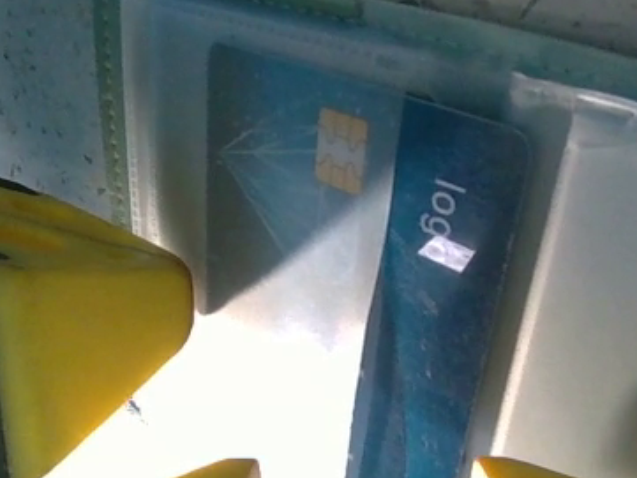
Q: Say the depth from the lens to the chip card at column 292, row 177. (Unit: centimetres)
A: 11.3 centimeters
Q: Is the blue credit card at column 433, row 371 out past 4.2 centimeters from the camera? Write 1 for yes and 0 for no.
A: 1
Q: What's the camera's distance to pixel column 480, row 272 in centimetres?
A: 9.2 centimeters
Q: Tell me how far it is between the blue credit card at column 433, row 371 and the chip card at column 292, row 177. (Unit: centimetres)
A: 3.8 centimeters
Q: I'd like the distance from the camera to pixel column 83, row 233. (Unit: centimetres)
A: 12.0 centimeters
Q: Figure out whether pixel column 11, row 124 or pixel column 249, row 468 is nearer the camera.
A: pixel column 249, row 468
